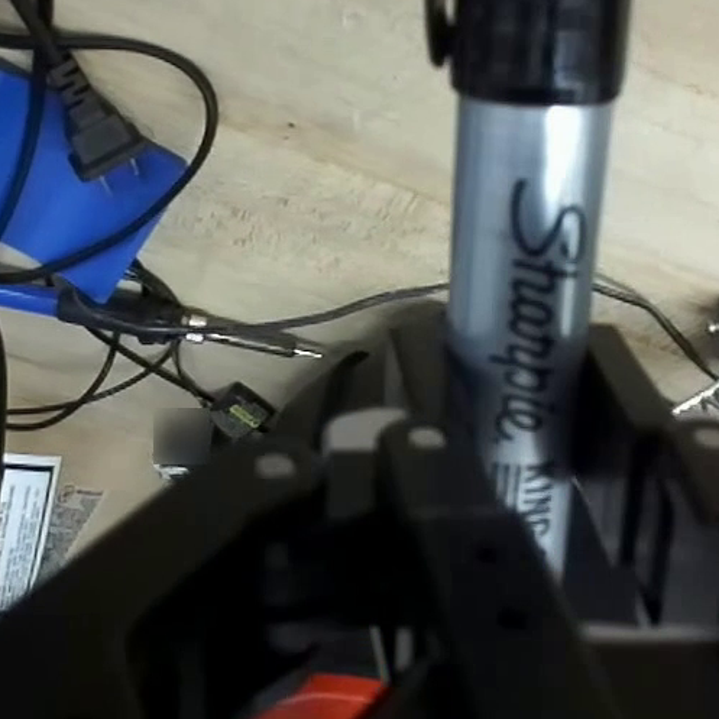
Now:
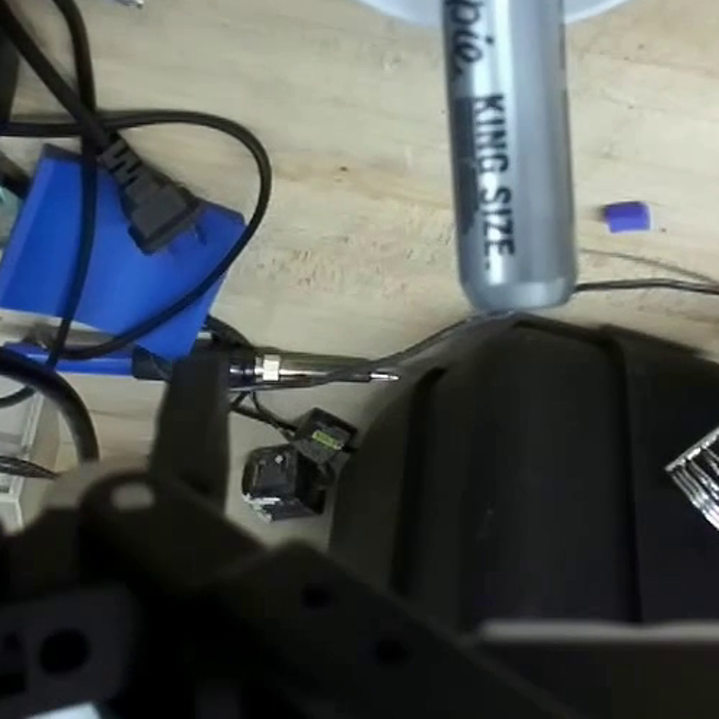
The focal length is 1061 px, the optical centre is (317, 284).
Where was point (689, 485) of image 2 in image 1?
hidden
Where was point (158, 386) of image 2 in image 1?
[79, 333]
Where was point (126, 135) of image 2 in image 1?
[78, 56]
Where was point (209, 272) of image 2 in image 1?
[142, 212]
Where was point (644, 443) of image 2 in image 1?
hidden
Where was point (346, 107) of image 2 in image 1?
[300, 59]
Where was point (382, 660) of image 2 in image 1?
on the gripper
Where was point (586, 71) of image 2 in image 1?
hidden
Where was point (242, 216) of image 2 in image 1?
[183, 159]
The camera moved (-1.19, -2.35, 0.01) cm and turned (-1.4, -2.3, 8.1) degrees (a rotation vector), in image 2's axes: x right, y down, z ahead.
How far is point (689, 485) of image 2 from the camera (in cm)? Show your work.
In image 1: hidden, so can't triangulate
Estimated depth ≈ 38.5 cm
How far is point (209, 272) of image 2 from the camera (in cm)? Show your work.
In image 1: (142, 212)
Lens distortion: small
Corrected for the turn = (142, 212) rotated by (1.4, 2.3, -8.1) degrees = (175, 209)
Shift in y = 209 - 272 = -63 px
Pixels from centre = 209 - 284 = -75 px
Depth = (focal length × move down - pixels from centre × move ahead) / shift = (1061 × (-2.35) - (-75) × 0.01) / (-63) = (-2493.35 - (-0.75)) / (-63) = -2492.6 / (-63) = 39.6 cm
